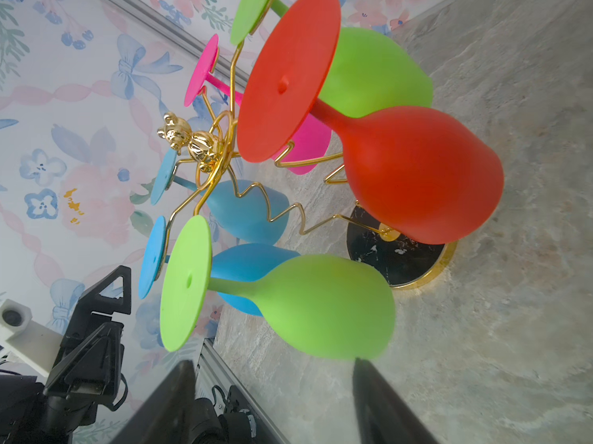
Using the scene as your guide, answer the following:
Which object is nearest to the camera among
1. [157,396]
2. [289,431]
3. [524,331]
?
[157,396]

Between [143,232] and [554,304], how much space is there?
29.01 inches

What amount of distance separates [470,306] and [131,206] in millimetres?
692

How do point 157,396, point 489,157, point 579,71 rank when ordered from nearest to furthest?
point 157,396 < point 489,157 < point 579,71

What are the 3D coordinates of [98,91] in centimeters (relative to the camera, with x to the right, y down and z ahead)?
(-45.9, -28.4, 57.7)

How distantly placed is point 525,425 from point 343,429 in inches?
8.50

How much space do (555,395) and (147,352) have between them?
78.0cm

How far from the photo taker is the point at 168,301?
171mm

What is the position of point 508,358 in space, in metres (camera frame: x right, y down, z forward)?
(0.207, 0.126, 0.283)

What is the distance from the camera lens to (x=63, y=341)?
0.965 ft

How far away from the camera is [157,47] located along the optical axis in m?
0.655

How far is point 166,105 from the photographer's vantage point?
67.5 cm

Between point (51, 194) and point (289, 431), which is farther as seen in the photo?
point (51, 194)

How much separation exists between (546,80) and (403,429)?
0.405 m

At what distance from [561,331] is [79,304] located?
52.8 cm

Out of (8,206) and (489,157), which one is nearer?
(489,157)

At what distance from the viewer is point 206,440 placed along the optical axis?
434 mm

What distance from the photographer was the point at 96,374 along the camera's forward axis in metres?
0.260

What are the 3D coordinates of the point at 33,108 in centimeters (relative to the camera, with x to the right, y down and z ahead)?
(-54.4, -22.2, 50.1)

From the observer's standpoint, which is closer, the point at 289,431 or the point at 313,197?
the point at 289,431

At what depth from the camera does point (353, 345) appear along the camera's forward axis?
207mm

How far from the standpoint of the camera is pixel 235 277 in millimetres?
275

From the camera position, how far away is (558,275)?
273mm
